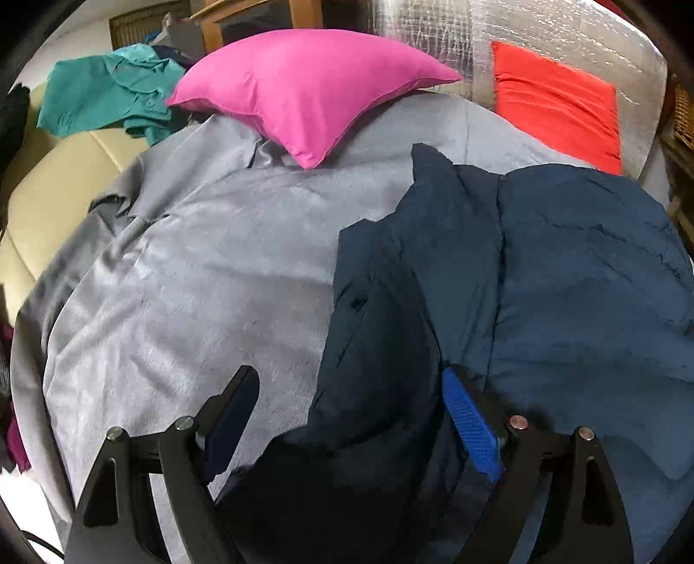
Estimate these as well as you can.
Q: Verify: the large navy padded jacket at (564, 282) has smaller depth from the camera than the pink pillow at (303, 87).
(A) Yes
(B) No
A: A
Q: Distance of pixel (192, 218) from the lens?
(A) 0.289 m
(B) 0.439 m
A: A
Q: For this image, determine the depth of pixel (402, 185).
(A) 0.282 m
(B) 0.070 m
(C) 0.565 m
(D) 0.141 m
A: A
